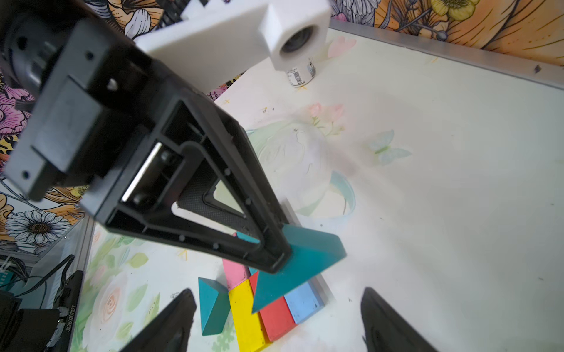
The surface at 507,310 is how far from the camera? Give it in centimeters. In camera coordinates, the surface at 507,310 has a depth of 13.6 centimeters.
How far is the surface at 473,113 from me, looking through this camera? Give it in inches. The surface at 473,113 appears at a camera distance of 8.0 inches.
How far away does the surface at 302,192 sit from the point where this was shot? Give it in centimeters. The surface at 302,192 is at a depth of 25.7 centimeters.
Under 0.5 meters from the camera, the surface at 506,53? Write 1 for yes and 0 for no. 1
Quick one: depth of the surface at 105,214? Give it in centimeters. The estimated depth of the surface at 105,214 from the camera is 8.4 centimeters.
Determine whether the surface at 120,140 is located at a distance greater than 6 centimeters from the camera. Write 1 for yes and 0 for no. 1
